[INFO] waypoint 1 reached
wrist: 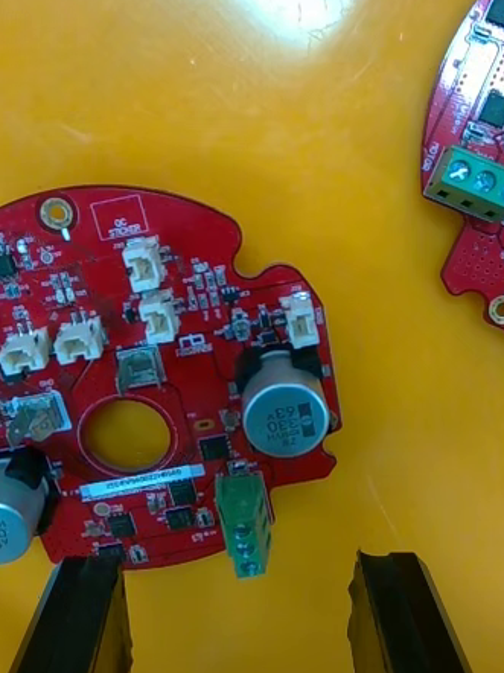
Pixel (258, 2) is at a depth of 114mm.
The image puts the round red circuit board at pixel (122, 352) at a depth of 121mm.
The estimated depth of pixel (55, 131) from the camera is 120mm.
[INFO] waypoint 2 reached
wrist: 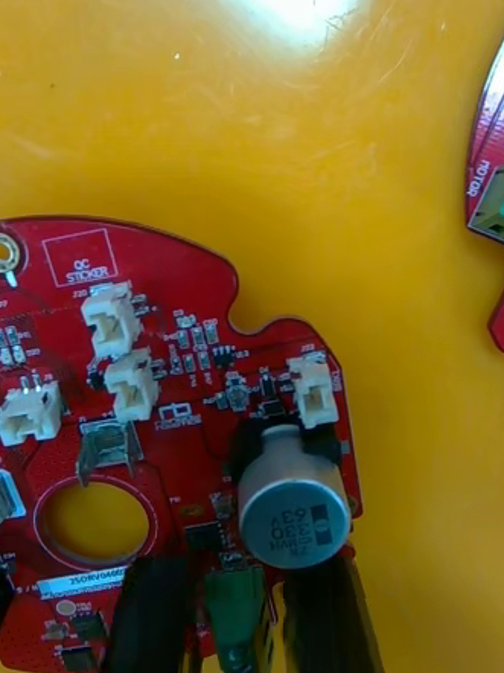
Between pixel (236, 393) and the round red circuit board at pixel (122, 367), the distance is 19mm.
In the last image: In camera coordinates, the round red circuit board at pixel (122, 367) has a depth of 87mm.
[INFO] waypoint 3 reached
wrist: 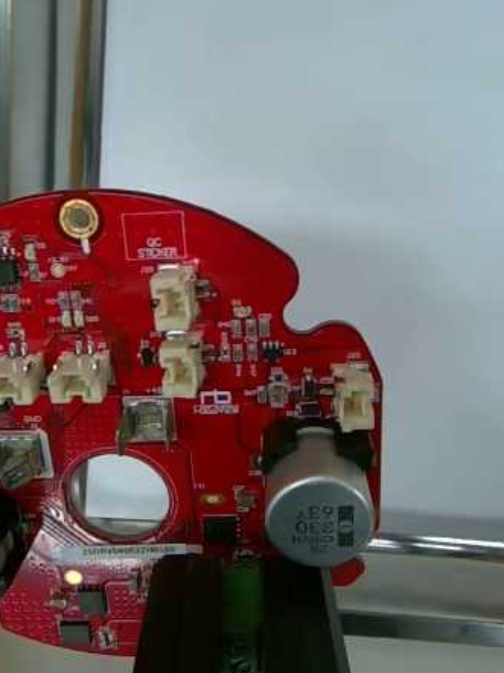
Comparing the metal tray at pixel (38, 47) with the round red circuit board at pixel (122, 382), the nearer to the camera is the round red circuit board.
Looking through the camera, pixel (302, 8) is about 154mm away.
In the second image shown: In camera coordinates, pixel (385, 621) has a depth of 121mm.
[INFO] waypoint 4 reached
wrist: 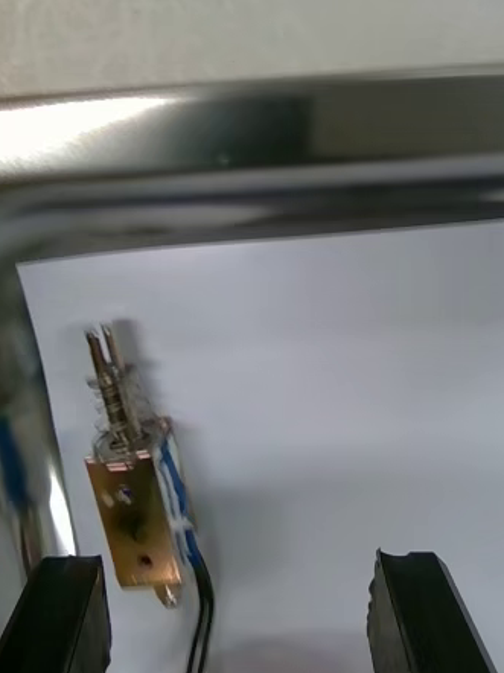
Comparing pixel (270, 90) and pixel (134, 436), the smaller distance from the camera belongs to pixel (270, 90).
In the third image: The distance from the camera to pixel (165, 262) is 92mm.
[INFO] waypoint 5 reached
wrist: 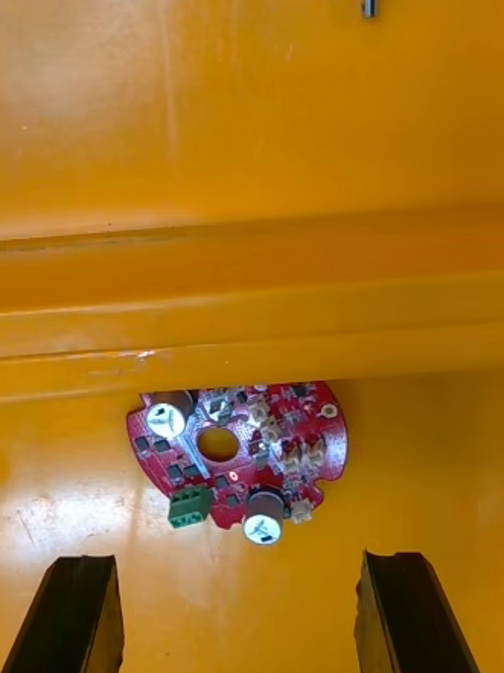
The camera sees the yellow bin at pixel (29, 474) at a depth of 268mm.
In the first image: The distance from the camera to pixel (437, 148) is 120mm.
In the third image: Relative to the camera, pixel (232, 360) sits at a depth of 98mm.
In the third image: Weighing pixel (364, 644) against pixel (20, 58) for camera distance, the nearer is pixel (20, 58).
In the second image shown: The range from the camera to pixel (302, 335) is 92mm.
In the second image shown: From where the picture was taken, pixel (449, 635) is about 122mm away.
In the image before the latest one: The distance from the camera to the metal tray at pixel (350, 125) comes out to 77mm.
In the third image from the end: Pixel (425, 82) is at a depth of 163mm.
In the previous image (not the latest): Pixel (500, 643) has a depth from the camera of 146mm.
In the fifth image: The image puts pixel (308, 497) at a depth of 261mm.
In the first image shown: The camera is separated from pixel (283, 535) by 146mm.
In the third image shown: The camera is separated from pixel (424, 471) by 219mm.
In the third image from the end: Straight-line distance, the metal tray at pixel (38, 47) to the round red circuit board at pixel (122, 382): 94mm.
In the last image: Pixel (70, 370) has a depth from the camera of 177mm.
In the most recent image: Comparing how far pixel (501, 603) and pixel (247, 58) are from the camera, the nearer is pixel (247, 58).
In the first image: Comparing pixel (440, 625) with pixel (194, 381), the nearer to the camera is pixel (440, 625).
